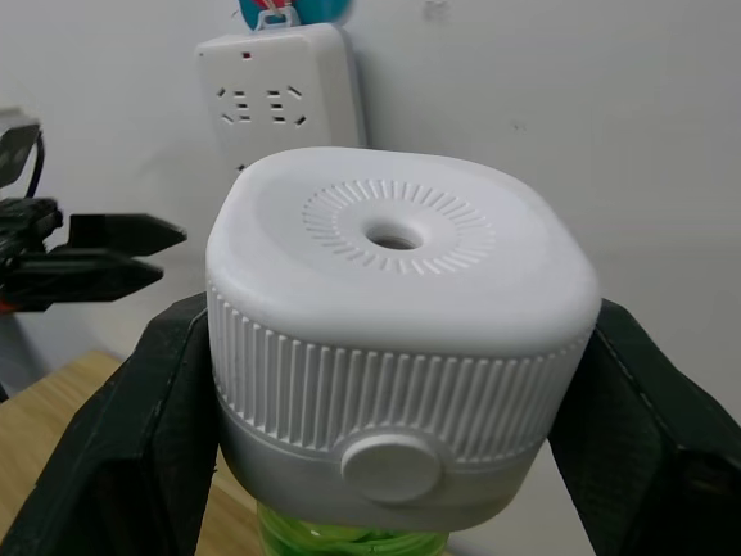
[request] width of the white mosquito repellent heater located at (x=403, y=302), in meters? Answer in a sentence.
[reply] The real width of the white mosquito repellent heater located at (x=403, y=302) is roughly 0.05 meters.
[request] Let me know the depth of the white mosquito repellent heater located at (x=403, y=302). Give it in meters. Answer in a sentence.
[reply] The z-distance from the camera to the white mosquito repellent heater located at (x=403, y=302) is 0.06 meters.
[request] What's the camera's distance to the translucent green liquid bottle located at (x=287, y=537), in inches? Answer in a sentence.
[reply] The camera is separated from the translucent green liquid bottle located at (x=287, y=537) by 3 inches.
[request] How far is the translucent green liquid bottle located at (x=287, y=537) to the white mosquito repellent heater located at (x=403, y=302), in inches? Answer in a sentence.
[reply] Between the translucent green liquid bottle located at (x=287, y=537) and the white mosquito repellent heater located at (x=403, y=302), the distance is 2 inches.
